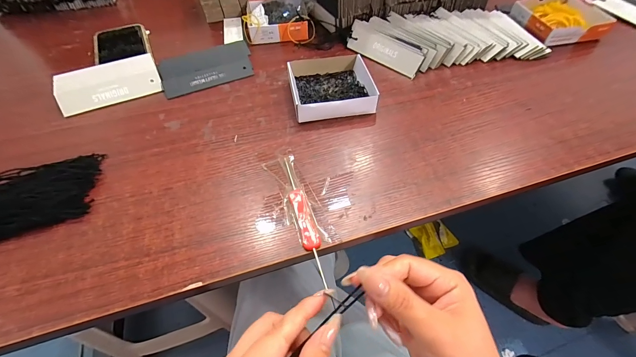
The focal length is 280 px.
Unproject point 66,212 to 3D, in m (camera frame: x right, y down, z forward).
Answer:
(-0.247, 0.033, 0.279)

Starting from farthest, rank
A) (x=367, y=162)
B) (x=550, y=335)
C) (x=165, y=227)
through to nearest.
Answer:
(x=550, y=335) → (x=367, y=162) → (x=165, y=227)

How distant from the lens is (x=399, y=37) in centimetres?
43.2

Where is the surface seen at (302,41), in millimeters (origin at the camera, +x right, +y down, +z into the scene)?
(-27, -230, 476)

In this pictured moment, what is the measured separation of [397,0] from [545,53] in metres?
0.240

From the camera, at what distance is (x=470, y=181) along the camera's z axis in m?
0.300

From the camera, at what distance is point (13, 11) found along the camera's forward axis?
0.552 m

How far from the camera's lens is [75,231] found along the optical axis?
0.905 ft

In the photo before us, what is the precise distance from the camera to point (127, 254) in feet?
0.854

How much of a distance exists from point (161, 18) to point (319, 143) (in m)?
0.465

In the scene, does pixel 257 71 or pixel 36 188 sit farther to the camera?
pixel 257 71

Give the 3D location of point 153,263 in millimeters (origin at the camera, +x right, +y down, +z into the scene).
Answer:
(-147, 76, 254)

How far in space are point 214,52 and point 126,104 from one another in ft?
0.486

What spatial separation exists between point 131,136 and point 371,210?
30.7 cm

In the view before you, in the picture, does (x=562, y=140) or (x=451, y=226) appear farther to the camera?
(x=451, y=226)

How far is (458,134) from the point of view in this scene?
13.47 inches

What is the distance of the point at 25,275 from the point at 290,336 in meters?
0.256

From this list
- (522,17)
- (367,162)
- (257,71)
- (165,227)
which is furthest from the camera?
(522,17)

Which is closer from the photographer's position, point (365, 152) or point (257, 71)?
point (365, 152)

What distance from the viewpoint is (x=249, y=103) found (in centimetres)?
38.7

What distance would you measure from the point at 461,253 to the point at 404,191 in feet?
2.813

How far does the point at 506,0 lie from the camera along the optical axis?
0.639m

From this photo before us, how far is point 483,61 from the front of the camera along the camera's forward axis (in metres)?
0.433
